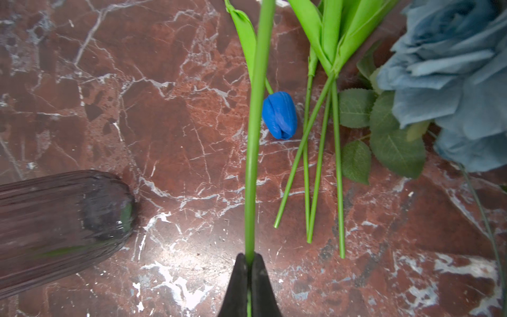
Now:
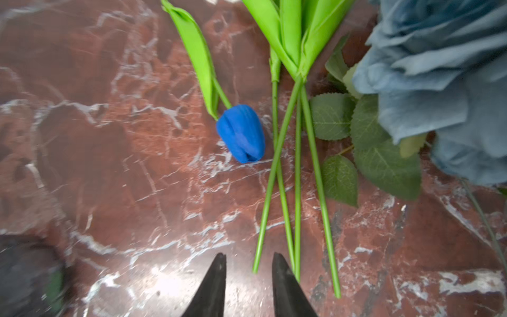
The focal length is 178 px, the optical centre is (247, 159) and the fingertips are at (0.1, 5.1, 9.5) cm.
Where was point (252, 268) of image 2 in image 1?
[273, 224]
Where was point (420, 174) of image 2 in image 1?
[425, 161]
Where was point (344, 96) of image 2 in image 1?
[369, 91]
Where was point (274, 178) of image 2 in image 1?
[300, 155]
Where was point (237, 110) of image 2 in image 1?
[278, 94]
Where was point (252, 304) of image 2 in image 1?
[270, 253]
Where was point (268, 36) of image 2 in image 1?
[310, 37]
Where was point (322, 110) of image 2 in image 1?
[348, 102]
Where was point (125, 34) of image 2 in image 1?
[194, 29]
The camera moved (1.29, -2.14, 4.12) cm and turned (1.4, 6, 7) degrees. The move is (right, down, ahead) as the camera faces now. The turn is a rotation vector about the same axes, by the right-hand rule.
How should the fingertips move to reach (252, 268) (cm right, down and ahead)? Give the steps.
In image 1: (273, 224)
Lens distortion: small
With the camera's turn undone = (273, 224) rotated by (-1.4, -6, -7) degrees = (262, 226)
Shift in y = 226 − 268 = -42 px
Pixels from centre = 226 − 159 = 67 px
Depth = (focal length × move down − pixels from centre × move ahead) / shift = (178 × (-2.14) − 67 × 4.12) / (-42) = (-380.92 − 276.04) / (-42) = -656.96 / (-42) = 15.6 cm
Right of the camera ≈ 0.4 cm
Down from the camera ≈ 8.9 cm
Offset = (right, down, depth) − fingertips = (0.4, 8.9, 15.6) − (0.1, 5.1, 9.5) = (0.3, 3.8, 6.1) cm
Would the fingertips close on that exact spot? no
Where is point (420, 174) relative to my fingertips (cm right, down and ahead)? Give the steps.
In image 1: (425, 161)
Lens distortion: small
With the camera's turn undone = (425, 161) rotated by (-1.4, -6, -7) degrees = (390, 146)
Shift in x = 390 − 420 = -30 px
Pixels from centre = 390 − 247 = 143 px
Depth = (focal length × move right − pixels from centre × move ahead) / shift = (178 × 1.29 − 143 × 4.12) / (-30) = (229.62 − 589.16) / (-30) = -359.54 / (-30) = 12.0 cm
Right of the camera = (x − centre x) × depth / focal length = (420 − 247) × 12.0 / 178 = 11.7 cm
Down from the camera = (y − centre y) × depth / focal length = (174 − 159) × 12.0 / 178 = 1.0 cm
Offset = (right, down, depth) − fingertips = (11.7, 1.0, 12.0) − (0.1, 5.1, 9.5) = (11.6, -4.1, 2.5) cm
Would the fingertips close on that exact spot? no
